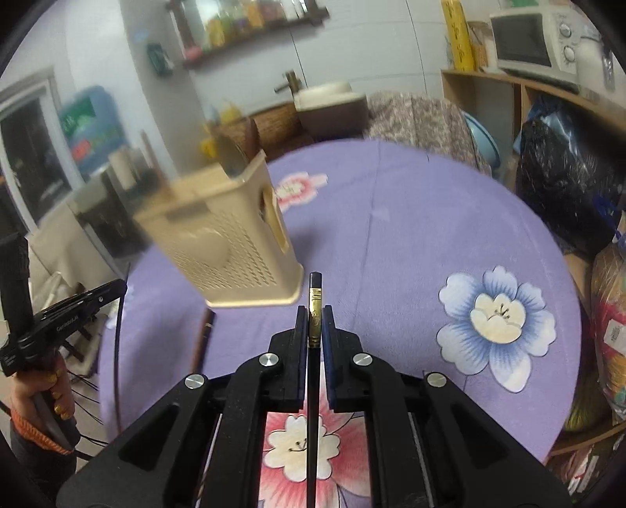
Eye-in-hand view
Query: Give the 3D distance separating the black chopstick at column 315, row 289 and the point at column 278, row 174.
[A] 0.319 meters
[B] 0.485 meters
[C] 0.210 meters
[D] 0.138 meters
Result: [B] 0.485 meters
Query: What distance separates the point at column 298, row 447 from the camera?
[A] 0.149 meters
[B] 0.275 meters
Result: [A] 0.149 meters
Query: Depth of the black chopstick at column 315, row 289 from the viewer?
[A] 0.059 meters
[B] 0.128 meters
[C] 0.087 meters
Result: [B] 0.128 meters
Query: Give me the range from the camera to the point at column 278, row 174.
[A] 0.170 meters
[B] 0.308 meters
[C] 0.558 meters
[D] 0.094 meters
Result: [C] 0.558 meters
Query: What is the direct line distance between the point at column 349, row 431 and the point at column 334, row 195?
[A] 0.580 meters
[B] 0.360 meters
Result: [B] 0.360 meters
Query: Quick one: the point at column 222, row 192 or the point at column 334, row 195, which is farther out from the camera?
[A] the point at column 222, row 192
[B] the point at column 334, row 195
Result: [B] the point at column 334, row 195
